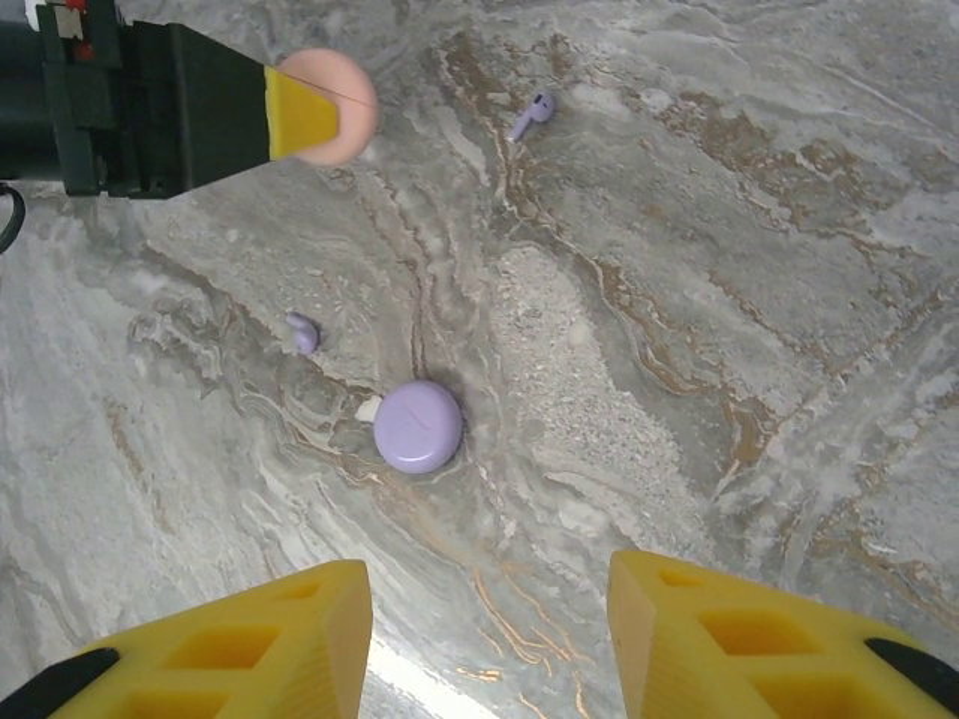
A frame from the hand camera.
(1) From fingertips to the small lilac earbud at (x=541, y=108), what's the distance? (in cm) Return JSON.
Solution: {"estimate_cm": 29.8}
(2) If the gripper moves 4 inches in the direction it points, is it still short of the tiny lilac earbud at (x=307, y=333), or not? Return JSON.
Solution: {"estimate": true}
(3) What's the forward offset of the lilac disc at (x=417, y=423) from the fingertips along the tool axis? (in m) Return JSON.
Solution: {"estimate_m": 0.193}
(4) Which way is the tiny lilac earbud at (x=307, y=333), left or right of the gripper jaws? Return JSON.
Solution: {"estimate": "left"}
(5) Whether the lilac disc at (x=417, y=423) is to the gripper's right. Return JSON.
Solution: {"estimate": false}
